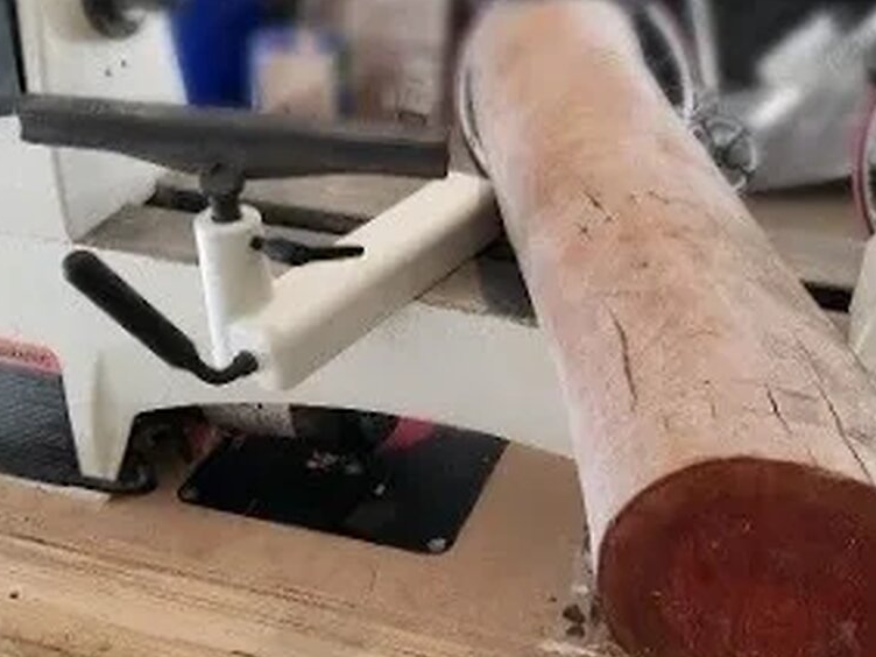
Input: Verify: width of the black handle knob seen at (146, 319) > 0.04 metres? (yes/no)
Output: No.
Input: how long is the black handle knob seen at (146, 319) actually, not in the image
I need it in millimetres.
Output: 124 millimetres.
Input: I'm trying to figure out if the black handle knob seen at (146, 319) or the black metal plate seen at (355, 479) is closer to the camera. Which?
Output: The black handle knob.
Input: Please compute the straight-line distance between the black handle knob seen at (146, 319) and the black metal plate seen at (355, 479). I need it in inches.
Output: 13.9 inches.
